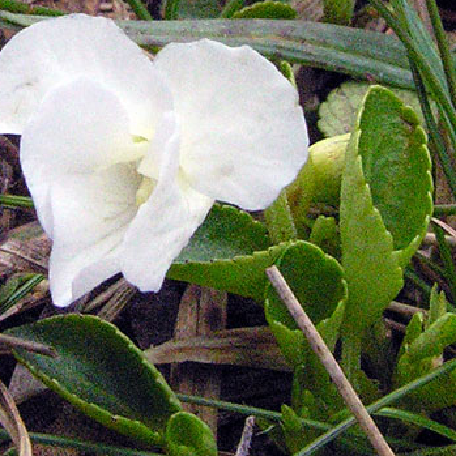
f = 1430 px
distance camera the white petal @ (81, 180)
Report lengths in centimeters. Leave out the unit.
9.9

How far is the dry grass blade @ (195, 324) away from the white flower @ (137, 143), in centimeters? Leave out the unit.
2.7

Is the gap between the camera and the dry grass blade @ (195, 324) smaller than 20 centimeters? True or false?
True.

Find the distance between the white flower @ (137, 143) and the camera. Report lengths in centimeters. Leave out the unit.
10.0

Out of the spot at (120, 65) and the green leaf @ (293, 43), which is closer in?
spot at (120, 65)

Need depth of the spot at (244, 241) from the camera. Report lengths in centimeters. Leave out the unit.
11.5

